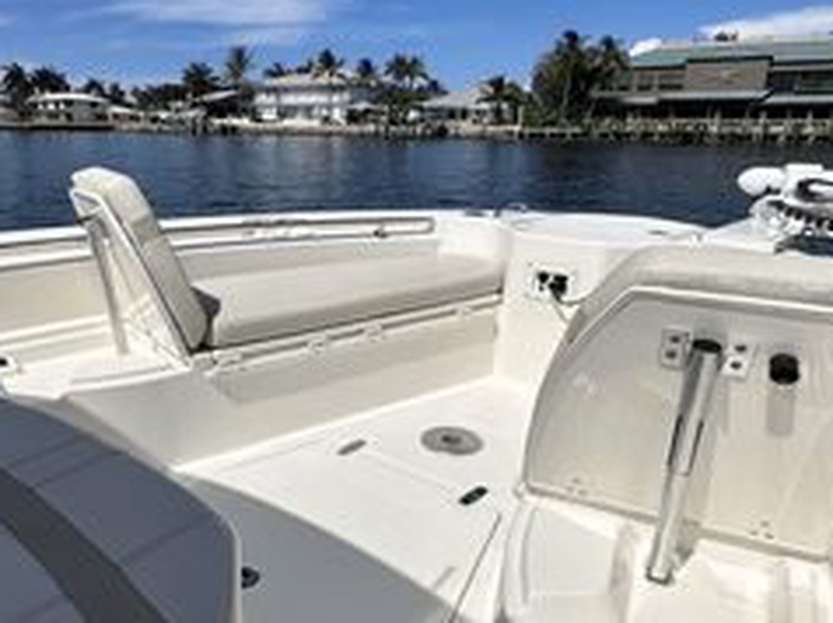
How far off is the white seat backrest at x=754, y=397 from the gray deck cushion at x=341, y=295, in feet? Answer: 2.9 ft
